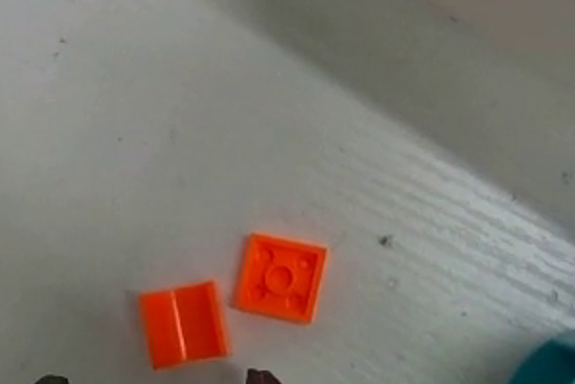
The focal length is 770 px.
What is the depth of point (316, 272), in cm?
15.5
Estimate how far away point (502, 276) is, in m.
0.15
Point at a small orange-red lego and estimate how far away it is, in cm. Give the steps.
Location: (281, 274)
Opposite edges: (242, 269), (318, 286)
Span in the image = √((318 - 242)² + (286 - 269)²) = 78 px
True span ≈ 1.6 cm
Depth = focal length · true span / span in the image = 770 · 1.6 / 78 = 15.8 cm
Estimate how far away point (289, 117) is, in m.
0.16
